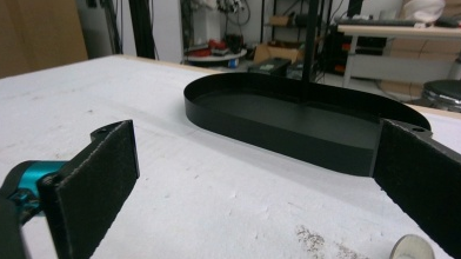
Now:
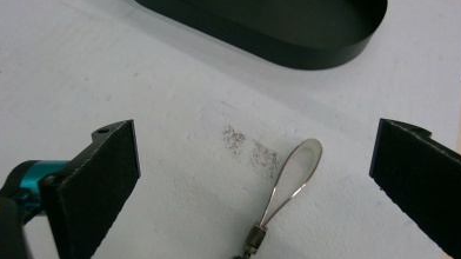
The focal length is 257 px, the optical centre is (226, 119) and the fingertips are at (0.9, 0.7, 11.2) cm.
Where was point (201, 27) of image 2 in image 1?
[257, 142]
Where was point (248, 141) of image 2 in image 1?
[329, 244]
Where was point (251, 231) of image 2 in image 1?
out of view
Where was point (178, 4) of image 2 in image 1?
[237, 121]
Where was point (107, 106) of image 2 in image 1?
[166, 203]
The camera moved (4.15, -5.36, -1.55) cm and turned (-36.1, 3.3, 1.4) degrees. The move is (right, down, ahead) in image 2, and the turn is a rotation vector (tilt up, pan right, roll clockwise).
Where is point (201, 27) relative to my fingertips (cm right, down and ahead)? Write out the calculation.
Match in image 1: (257, 142)
Lens distortion: small
With the camera's turn undone = (257, 142) rotated by (36.1, -3.3, -1.4) degrees = (244, -36)
Disparity in y = -36 - 27 = -63 px
Pixels from centre = -36 - 119 = -155 px
Depth = (focal length * move down - pixels from centre * move ahead) / disparity = (257 * (-5.36) - (-155) * (-1.55)) / (-63) = (-1377.52 - 240.25) / (-63) = -1617.77 / (-63) = 25.7 cm
Right of the camera = (x - centre x) * depth / focal length = (201 - 226) * 25.7 / 257 = -2.5 cm
Down from the camera = (y - centre y) * depth / focal length = (27 - 119) * 25.7 / 257 = -9.2 cm
Offset = (right, down, depth) - fingertips = (-2.5, -9.2, 25.7) - (0.9, 0.7, 11.2) = (-3.4, -9.9, 14.5) cm
Between the fingers? no
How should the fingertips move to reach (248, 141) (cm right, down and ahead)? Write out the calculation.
Match in image 1: (329, 244)
Lens distortion: small
With the camera's turn undone = (329, 244) rotated by (36.1, -3.3, -1.4) degrees = (305, 70)
Disparity in y = 70 - 141 = -71 px
Pixels from centre = 70 - 119 = -49 px
Depth = (focal length * move down - pixels from centre * move ahead) / disparity = (257 * (-5.36) - (-49) * (-1.55)) / (-71) = (-1377.52 - 75.95) / (-71) = -1453.47 / (-71) = 20.5 cm
Right of the camera = (x - centre x) * depth / focal length = (248 - 226) * 20.5 / 257 = 1.8 cm
Down from the camera = (y - centre y) * depth / focal length = (141 - 119) * 20.5 / 257 = 1.8 cm
Offset = (right, down, depth) - fingertips = (1.8, 1.8, 20.5) - (0.9, 0.7, 11.2) = (0.9, 1.1, 9.3) cm
Between the fingers? no
